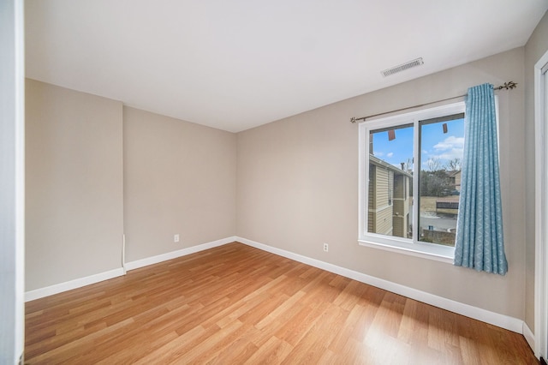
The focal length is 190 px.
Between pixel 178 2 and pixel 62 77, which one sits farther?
pixel 62 77

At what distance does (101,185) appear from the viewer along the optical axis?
2654mm

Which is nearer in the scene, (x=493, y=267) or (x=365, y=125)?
(x=493, y=267)

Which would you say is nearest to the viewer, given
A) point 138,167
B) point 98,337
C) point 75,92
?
point 98,337

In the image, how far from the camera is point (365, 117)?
102 inches

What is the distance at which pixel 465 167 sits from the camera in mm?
1865

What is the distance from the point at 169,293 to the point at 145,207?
5.00ft

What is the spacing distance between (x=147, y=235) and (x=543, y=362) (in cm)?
453

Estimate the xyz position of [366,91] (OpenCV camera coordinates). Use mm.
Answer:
(1259, -1236, 2541)

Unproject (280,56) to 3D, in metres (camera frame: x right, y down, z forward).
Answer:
(0.06, -1.24, 1.86)

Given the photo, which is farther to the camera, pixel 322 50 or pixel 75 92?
pixel 75 92

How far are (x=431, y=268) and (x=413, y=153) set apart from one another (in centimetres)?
134

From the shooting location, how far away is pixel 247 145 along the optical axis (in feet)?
14.0

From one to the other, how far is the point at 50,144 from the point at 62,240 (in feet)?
3.95

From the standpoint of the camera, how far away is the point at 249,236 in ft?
13.7

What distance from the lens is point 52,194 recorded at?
232 centimetres

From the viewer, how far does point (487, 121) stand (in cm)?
175

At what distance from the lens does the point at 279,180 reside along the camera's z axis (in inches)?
143

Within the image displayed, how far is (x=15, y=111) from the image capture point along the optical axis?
0.91 meters

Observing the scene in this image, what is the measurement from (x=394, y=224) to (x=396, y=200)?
33cm

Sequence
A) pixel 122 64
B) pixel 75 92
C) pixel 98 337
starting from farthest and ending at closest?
1. pixel 75 92
2. pixel 122 64
3. pixel 98 337

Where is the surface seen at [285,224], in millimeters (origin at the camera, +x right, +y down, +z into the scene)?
(217, 780, 3520)

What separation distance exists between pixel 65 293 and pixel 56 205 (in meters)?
1.09
